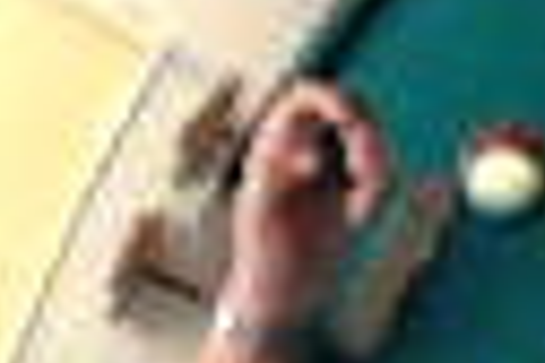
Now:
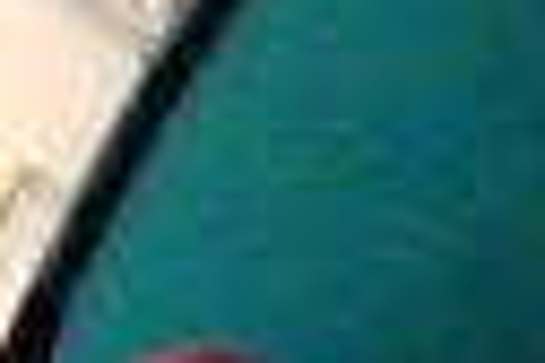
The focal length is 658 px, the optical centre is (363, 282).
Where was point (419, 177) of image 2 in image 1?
out of view
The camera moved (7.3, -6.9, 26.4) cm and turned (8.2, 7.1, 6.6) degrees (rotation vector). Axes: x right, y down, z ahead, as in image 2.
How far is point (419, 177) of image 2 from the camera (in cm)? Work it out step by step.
Same point in image 1: out of view, so can't triangulate
Depth ≈ 22.3 cm
